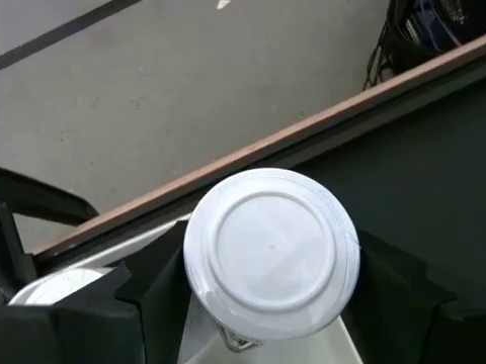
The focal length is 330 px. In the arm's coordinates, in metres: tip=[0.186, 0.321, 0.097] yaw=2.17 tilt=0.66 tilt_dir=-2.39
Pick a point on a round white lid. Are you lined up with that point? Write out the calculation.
Round white lid: pixel (272, 252)
Spot straight below the gripper: (263, 242)
Offset right in the image ≈ 0.003 m
Offset up in the image ≈ -0.006 m
Image right, in the arm's axes = (cos(yaw), sin(yaw)) = (cos(2.17), sin(2.17)) = (-0.564, 0.826)
Image up, in the arm's axes = (-sin(yaw), cos(yaw)) = (-0.826, -0.564)
Move = offset right × image right + offset up × image up = 0.003 × (-0.564, 0.826) + (-0.006) × (-0.826, -0.564) = (0.003, 0.006) m
Target = tip + move = (0.186, 0.321) + (0.003, 0.006) = (0.189, 0.327) m
Distance to move = √(0.003² + 0.006²) = 0.007 m
Lined up (within 0.02 m)? 0.007 < 0.02, so yes
